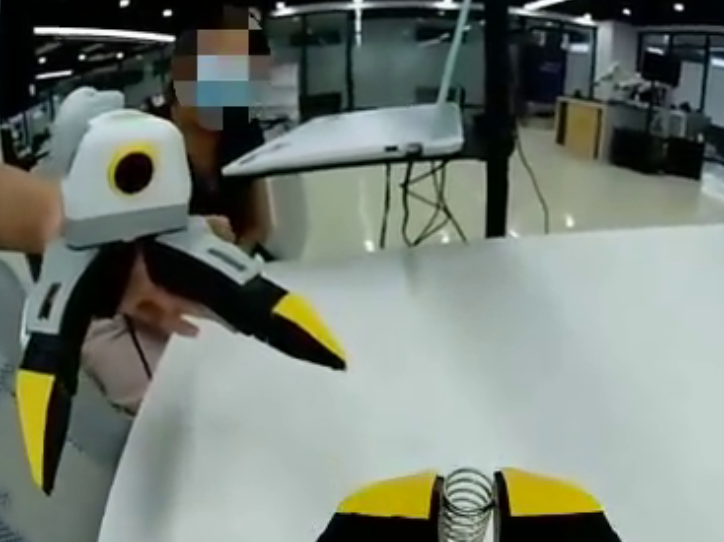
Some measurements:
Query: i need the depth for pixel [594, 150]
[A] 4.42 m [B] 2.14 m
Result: [A]
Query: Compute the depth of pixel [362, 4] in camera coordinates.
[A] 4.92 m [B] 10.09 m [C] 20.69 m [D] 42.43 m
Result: [A]
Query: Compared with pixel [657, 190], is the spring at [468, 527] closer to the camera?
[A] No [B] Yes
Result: [B]
